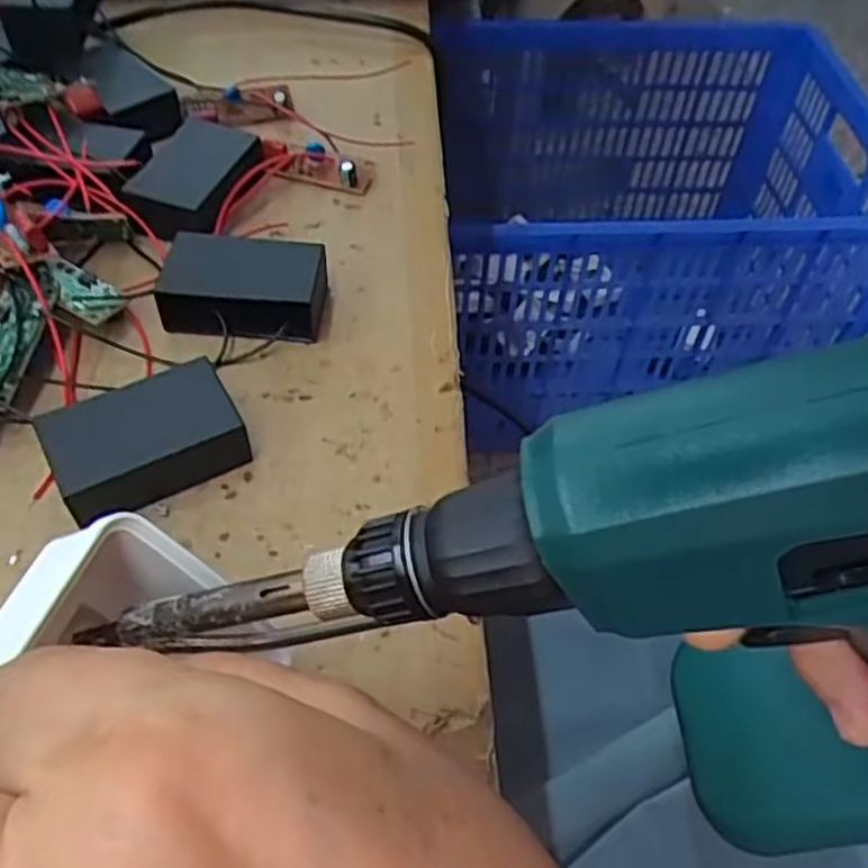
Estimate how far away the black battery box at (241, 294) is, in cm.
26.1
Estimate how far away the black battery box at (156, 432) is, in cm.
22.3
